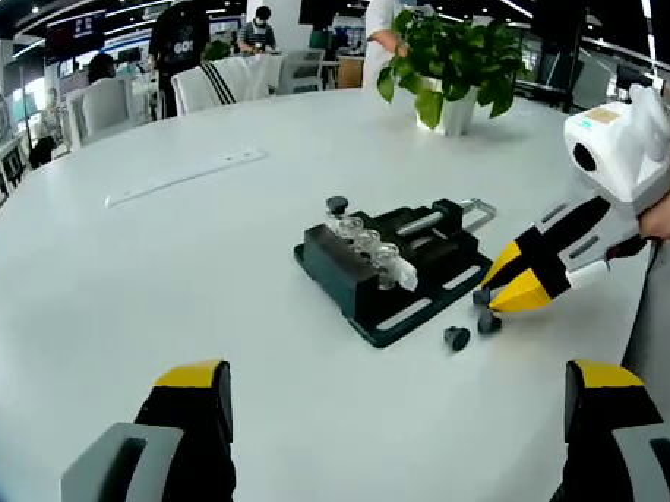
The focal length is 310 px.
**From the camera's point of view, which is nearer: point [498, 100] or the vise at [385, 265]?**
the vise at [385, 265]

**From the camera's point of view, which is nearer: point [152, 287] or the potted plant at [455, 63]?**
point [152, 287]

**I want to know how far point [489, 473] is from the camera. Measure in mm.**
130 millimeters

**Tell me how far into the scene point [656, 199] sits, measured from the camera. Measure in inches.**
4.6 inches

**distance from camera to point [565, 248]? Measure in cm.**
19.2 centimeters

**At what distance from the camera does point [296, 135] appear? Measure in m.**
0.634 meters

